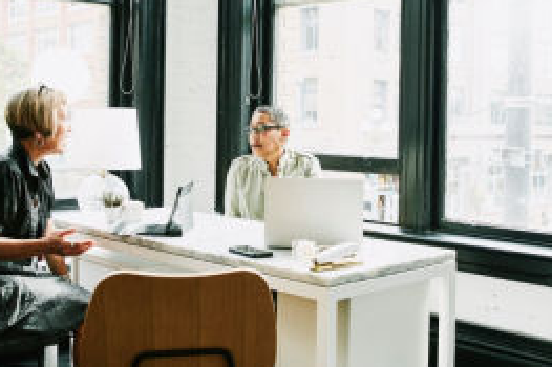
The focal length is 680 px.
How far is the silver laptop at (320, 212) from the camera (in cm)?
235.2
